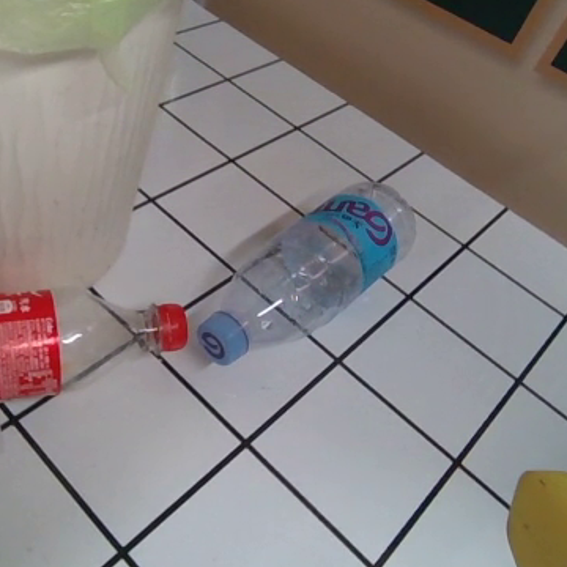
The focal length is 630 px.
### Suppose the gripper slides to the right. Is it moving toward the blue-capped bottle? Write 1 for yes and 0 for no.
1

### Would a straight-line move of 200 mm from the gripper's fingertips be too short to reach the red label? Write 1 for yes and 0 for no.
1

